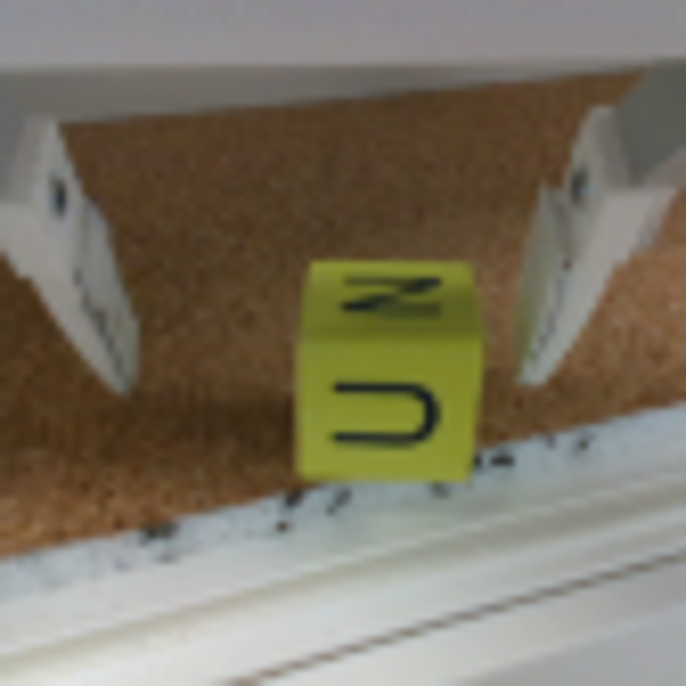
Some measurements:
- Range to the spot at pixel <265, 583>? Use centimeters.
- approximately 18.2 cm
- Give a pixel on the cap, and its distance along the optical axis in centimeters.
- no cap in view
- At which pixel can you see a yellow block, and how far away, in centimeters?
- <387, 371>, 15.2 cm
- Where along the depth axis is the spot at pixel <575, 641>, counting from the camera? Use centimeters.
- approximately 17.4 cm
